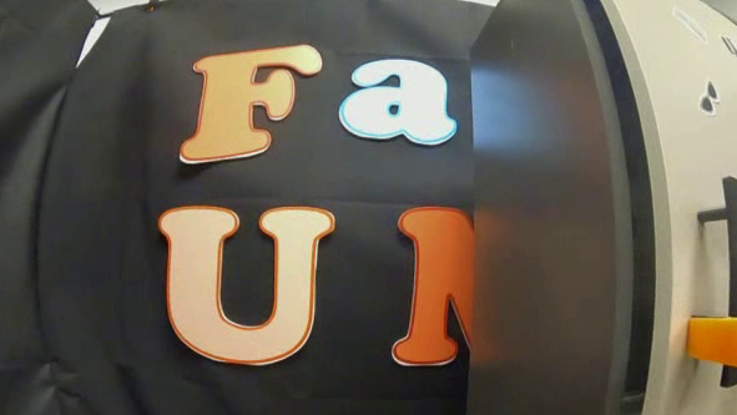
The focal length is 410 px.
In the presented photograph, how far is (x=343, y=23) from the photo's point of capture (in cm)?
86.8

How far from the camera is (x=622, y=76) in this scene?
24.4 cm

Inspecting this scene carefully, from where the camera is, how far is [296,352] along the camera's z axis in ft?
2.04

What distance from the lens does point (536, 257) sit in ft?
1.19

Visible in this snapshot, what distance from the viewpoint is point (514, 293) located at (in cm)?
41.0

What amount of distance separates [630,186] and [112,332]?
0.84m

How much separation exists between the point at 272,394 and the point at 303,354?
0.10 m

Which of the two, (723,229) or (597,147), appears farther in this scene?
(597,147)

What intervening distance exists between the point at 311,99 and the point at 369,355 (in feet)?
1.86

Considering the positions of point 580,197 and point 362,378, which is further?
point 362,378

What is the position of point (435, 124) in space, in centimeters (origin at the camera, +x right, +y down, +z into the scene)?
(13.2, -19.5, 78.7)

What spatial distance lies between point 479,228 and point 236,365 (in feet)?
1.59

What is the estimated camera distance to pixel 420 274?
64.9 centimetres

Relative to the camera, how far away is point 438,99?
0.81 metres

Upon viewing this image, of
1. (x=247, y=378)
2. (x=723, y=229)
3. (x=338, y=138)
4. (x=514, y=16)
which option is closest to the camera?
(x=723, y=229)

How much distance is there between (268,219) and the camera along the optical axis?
0.68 m

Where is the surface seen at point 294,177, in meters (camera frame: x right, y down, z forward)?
(-0.133, -0.064, 0.718)
